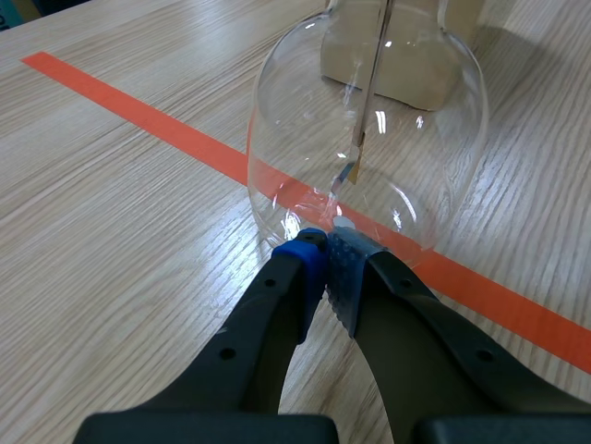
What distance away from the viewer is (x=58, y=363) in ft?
0.46

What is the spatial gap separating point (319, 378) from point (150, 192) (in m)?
0.13

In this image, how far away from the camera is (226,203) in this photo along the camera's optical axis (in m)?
0.19

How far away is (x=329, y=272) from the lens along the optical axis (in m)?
0.15

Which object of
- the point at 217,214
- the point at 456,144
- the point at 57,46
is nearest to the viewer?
the point at 217,214

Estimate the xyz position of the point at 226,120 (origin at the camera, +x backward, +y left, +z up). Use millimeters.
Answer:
(-239, 47, 72)

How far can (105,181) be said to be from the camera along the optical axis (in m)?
0.20

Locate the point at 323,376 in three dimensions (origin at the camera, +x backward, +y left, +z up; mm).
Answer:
(-139, -10, -57)

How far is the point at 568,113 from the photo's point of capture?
256mm

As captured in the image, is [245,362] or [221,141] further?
[221,141]

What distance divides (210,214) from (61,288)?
0.07 m

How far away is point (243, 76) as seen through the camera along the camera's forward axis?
0.899 feet

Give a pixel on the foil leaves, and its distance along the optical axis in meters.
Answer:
(355, 158), 0.253 meters

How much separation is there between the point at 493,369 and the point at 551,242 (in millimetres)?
141

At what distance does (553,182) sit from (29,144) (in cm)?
31.7

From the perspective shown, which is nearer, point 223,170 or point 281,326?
point 281,326

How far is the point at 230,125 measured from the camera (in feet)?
0.78

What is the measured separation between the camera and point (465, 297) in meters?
0.16
